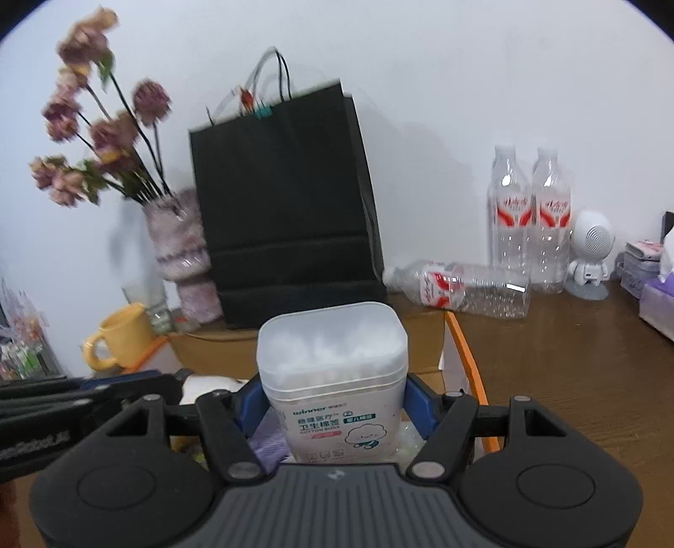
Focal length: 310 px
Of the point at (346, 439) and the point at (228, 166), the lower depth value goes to the point at (346, 439).
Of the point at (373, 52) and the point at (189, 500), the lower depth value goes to the point at (189, 500).
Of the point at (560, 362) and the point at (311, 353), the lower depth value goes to the point at (311, 353).
